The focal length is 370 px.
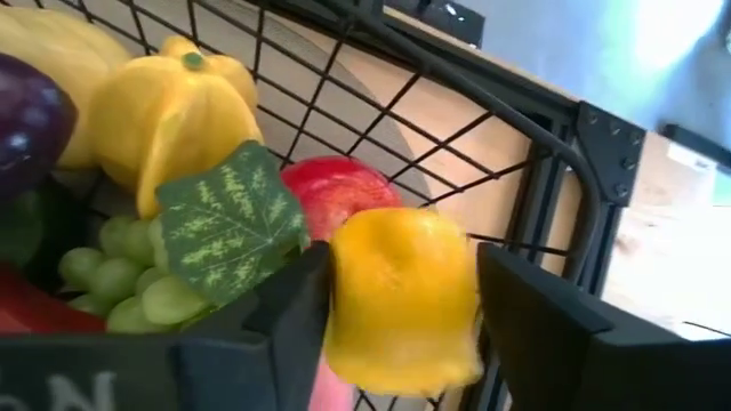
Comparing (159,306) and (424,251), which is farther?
(159,306)

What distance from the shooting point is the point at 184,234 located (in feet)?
0.377

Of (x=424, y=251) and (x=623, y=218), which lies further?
(x=623, y=218)

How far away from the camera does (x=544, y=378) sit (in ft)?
0.232

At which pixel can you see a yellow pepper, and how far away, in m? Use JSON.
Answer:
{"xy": [171, 114], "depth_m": 0.131}

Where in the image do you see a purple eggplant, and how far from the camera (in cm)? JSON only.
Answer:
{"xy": [27, 126], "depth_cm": 10.3}

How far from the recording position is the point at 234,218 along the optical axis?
115 millimetres

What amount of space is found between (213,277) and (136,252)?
52 mm

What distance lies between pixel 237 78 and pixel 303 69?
100 millimetres

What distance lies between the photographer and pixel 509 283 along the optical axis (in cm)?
8.3

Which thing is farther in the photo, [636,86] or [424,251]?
[636,86]

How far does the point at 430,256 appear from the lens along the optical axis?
9.6 centimetres

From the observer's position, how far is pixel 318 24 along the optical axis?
0.232 metres

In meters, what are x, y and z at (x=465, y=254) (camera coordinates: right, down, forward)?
(0.028, 0.013, 0.101)

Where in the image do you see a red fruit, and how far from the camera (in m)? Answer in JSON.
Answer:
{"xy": [337, 187], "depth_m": 0.161}

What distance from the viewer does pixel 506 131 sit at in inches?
10.43

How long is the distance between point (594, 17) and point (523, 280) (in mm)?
1616

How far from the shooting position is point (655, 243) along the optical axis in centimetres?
28.5

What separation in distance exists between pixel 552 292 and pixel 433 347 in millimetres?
37

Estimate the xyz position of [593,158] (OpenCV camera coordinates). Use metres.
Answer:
(0.157, -0.032, 0.251)
